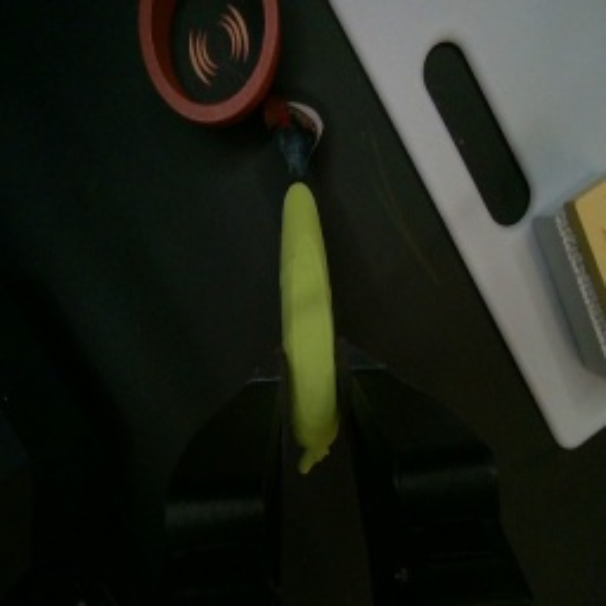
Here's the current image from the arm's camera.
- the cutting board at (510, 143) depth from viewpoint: 8in
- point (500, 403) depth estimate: 8in
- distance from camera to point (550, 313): 8in
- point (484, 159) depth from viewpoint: 8in
